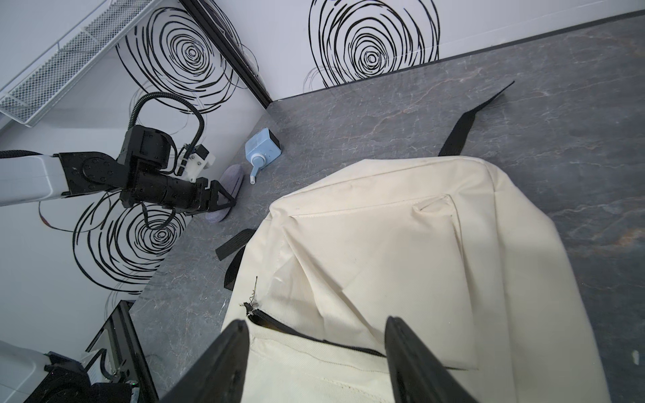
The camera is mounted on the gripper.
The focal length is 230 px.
After going 8 centimeters forward, am I still short of the cream backpack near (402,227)?
yes
In the left-right direction, how far is the cream backpack from the fingers? (in centimetres) A rough figure will do.
I'd say 9 centimeters right.
